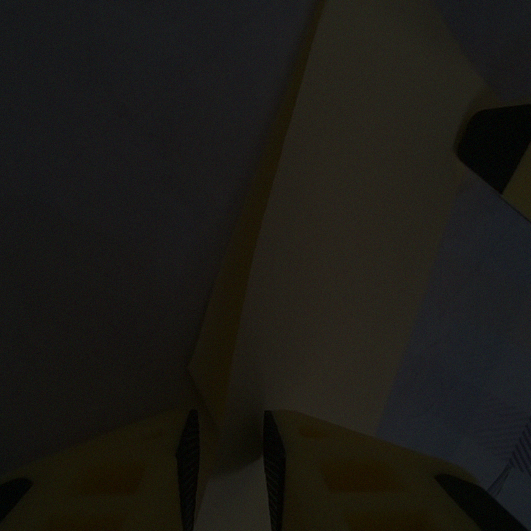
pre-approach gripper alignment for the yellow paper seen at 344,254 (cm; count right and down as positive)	+3.0, -2.5
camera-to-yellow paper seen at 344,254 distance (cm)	11.4
